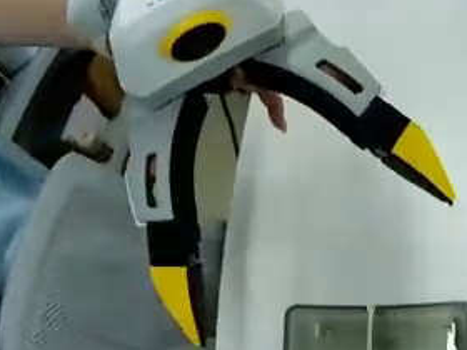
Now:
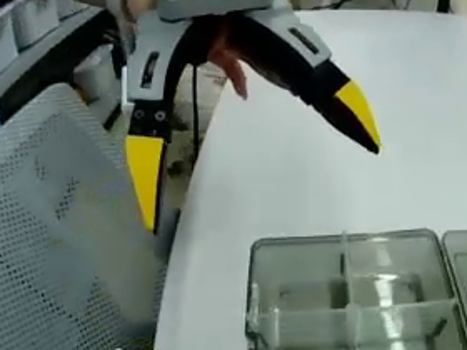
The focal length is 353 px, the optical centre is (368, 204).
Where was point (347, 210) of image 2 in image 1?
[397, 233]
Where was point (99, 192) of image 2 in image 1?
[143, 244]
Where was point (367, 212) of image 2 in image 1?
[418, 236]
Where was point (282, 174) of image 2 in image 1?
[329, 182]
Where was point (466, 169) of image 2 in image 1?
out of view
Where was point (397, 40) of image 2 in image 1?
out of view
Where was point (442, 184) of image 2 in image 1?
out of view
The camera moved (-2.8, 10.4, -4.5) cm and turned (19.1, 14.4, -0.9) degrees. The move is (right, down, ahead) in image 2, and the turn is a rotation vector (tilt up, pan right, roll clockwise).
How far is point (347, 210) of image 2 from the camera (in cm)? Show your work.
Match in image 1: (397, 233)
Lens distortion: small
Corrected for the turn = (397, 233) rotated by (-19.1, -14.4, 0.9) degrees = (304, 361)
Disparity in y = 361 - 210 = 151 px
Pixels from centre = 361 - 204 = 157 px
Depth = (focal length · move down - pixels from centre · move ahead) / disparity = (353 · 10.4 - 157 · (-4.5)) / 151 = (3671.2 - (-706.5)) / 151 = 4377.7 / 151 = 29.0 cm
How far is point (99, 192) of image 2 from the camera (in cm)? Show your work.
Match in image 1: (143, 244)
Lens distortion: too large to triangulate
Depth ≈ 20.6 cm
